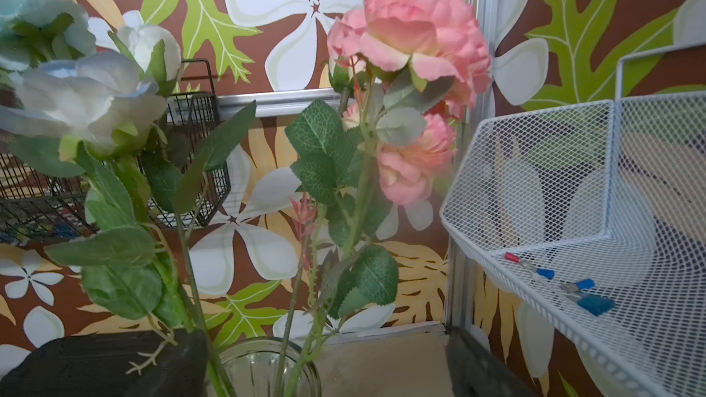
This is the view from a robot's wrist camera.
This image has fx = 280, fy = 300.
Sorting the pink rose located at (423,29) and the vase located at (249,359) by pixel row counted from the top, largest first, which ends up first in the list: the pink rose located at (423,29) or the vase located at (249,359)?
The vase
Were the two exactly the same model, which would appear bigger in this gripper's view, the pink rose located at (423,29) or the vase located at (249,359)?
The pink rose
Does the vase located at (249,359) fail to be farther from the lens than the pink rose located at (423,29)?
No
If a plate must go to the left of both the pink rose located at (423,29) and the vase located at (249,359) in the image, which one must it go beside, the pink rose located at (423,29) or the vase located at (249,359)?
The vase
